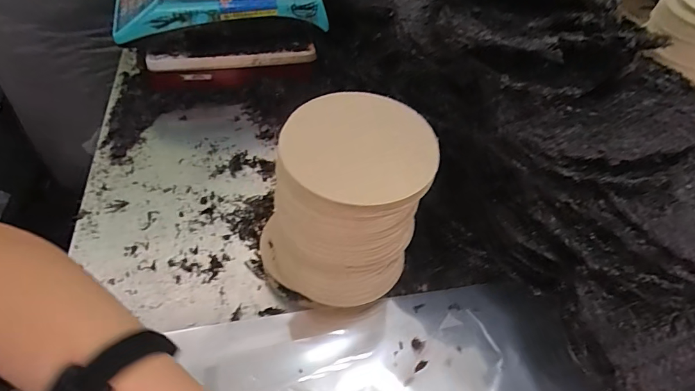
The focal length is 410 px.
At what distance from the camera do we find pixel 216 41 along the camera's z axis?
0.651 m

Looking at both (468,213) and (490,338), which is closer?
(490,338)

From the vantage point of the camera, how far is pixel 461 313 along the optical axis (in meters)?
0.454

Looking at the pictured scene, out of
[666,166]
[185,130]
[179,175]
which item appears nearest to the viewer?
[666,166]

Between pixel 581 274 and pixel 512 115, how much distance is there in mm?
158

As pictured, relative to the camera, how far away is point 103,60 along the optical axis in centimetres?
111.1

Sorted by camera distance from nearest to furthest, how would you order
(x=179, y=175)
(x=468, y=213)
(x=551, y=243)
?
(x=551, y=243)
(x=468, y=213)
(x=179, y=175)

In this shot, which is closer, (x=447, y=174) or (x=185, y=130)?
(x=447, y=174)

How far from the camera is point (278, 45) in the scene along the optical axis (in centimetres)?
68.0

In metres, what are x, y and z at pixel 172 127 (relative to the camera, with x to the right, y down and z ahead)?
(-0.273, -0.105, 0.639)

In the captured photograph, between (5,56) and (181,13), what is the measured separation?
2.767ft

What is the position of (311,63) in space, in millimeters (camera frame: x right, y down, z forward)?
(-62, -231, 717)

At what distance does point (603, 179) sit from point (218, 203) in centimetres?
43.1

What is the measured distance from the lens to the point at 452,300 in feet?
1.522

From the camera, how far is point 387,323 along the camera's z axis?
1.435ft

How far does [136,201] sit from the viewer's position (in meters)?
0.529

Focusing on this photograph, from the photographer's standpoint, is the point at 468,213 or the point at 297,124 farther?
the point at 468,213

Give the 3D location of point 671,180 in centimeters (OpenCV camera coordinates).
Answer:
(28.5, -1.3, 36.2)

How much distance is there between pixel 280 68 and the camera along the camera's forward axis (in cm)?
70.1

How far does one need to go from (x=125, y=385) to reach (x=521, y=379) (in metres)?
0.369

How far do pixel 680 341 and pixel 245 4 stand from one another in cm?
67.5

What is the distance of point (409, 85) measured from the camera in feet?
1.870

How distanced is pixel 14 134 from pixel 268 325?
45.95 inches
